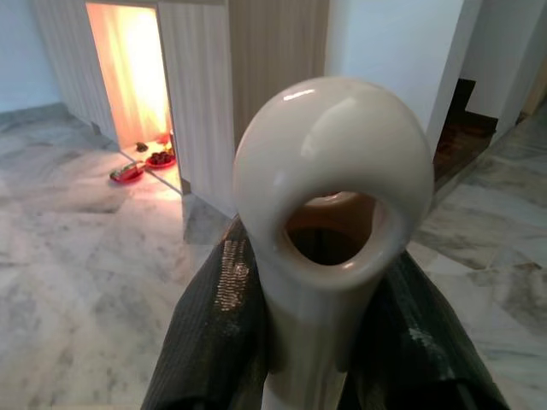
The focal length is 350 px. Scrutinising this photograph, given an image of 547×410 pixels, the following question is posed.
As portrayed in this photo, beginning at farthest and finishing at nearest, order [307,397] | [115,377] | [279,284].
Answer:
[115,377] → [307,397] → [279,284]

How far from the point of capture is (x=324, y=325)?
6.4cm

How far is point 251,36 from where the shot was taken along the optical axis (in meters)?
1.008

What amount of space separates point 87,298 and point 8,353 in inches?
8.41

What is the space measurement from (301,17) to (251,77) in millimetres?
266

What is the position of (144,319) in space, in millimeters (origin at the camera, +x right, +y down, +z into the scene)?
(-381, 325, 983)

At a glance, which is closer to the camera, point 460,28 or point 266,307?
point 266,307

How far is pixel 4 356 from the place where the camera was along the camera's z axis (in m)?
0.887

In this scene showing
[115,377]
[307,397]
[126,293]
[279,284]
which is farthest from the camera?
[126,293]

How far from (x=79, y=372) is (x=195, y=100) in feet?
2.859

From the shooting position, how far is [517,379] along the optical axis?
33.96 inches

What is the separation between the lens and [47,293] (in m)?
1.052

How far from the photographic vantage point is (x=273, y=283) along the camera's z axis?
0.201 feet

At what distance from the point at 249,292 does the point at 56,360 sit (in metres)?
1.061

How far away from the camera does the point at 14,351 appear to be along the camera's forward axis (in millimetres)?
898

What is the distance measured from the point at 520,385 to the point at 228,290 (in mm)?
1076

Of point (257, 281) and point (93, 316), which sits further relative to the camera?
point (93, 316)

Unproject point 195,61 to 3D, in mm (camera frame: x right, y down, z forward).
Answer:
(-267, -460, 1115)

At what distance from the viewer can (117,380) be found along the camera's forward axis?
846 millimetres

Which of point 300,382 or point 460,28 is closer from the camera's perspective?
point 300,382

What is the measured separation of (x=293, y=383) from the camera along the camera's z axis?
0.258 ft

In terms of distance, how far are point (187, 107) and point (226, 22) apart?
383 millimetres

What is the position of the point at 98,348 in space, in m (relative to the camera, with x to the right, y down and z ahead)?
(-0.472, 0.377, 0.910)
